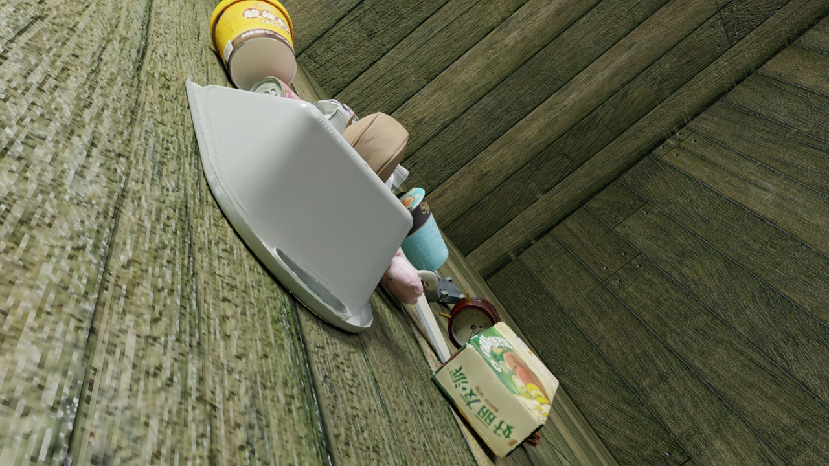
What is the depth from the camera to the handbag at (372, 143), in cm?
88.6
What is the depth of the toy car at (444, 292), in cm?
112.8
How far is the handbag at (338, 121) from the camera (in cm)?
114.9
